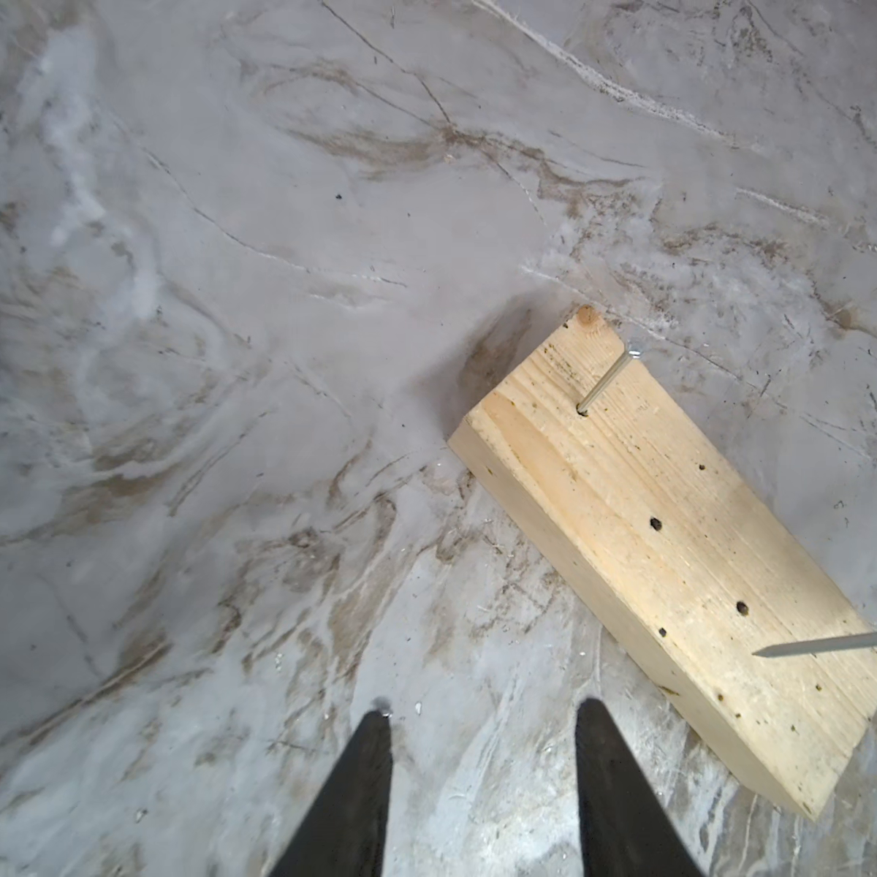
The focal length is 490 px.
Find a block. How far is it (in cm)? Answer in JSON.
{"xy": [684, 578], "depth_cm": 19.6}
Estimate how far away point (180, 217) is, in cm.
22.0
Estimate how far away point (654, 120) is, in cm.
29.7
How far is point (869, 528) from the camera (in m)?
0.271
